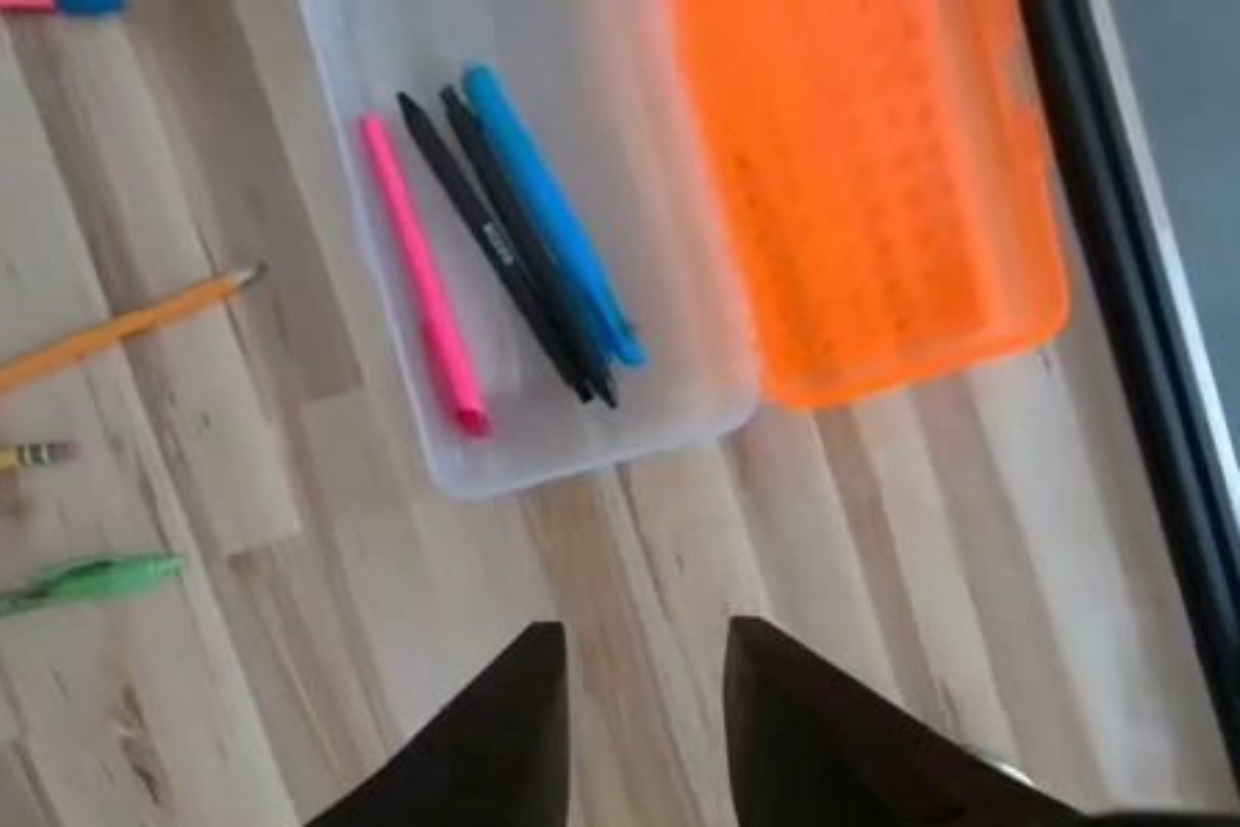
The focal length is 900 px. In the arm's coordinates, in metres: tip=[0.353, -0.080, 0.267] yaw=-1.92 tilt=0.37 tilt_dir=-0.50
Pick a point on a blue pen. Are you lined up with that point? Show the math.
Blue pen: pixel (545, 203)
Spot straight below the gripper: (543, 544)
Gap right in the image: about -0.001 m
Gap up in the image: about 0.138 m
Image right, in the arm's axes = (cos(yaw), sin(yaw)) = (cos(-1.92), sin(-1.92)) = (-0.342, -0.940)
Image up, in the arm's axes = (-sin(yaw), cos(yaw)) = (0.940, -0.342)
Move = gap right * image right + gap up * image up = -0.001 * (-0.342, -0.940) + 0.138 * (0.940, -0.342) = (0.130, -0.046) m
Goal = tip + move = (0.353, -0.080) + (0.130, -0.046) = (0.483, -0.126) m
Distance to move = sqrt(0.130^2 + (-0.046)^2) = 0.138 m
Lined up (within 0.02 m)? 0.138 >= 0.02, so no
